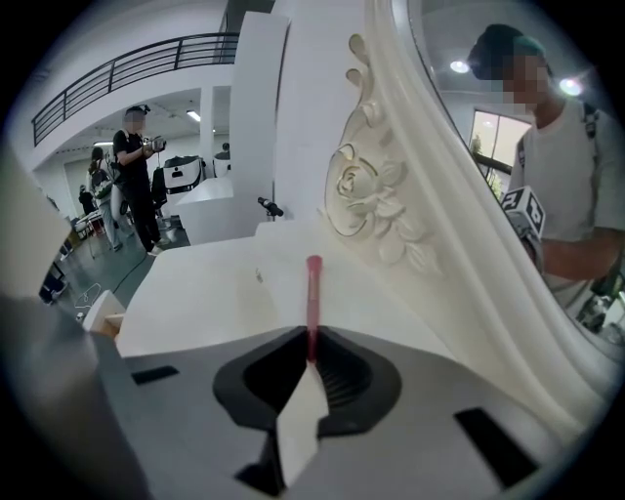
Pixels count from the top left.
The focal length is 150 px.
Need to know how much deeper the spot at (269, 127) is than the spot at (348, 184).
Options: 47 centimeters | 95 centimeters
47 centimeters
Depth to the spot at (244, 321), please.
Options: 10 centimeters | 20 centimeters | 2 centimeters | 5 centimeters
20 centimeters
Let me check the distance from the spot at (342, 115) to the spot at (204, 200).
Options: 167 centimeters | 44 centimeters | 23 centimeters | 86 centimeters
86 centimeters
